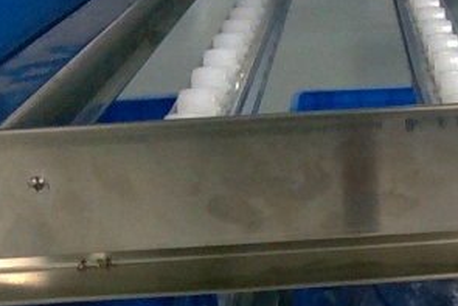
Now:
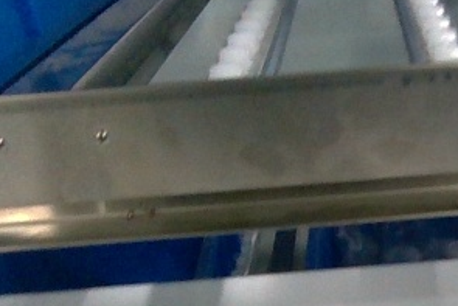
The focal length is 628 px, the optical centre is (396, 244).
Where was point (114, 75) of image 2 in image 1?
[63, 101]
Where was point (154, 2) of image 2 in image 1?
[124, 11]
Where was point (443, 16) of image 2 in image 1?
[451, 33]
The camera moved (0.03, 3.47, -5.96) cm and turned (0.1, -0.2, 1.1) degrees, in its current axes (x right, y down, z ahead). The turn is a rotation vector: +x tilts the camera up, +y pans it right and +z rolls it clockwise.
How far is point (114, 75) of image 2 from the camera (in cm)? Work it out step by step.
Same point in image 1: (63, 101)
Lens distortion: small
Corrected for the turn = (63, 101) rotated by (-0.1, 0.2, -1.1) degrees = (63, 109)
Disparity in x = 63 - 114 = -51 px
Pixels from centre = 63 - 396 = -333 px
Depth = (focal length · move right - pixels from centre · move ahead) / disparity = (628 · 0.03 - (-333) · (-5.96)) / (-51) = (18.84 - 1984.68) / (-51) = -1965.84 / (-51) = 38.5 cm
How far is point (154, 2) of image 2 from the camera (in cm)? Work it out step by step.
Same point in image 1: (124, 11)
Lens distortion: small
Corrected for the turn = (124, 11) rotated by (-0.1, 0.2, -1.1) degrees = (122, 18)
Disparity in x = 122 - 154 = -32 px
Pixels from centre = 122 - 396 = -274 px
Depth = (focal length · move right - pixels from centre · move ahead) / disparity = (628 · 0.03 - (-274) · (-5.96)) / (-32) = (18.84 - 1633.04) / (-32) = -1614.2 / (-32) = 50.4 cm
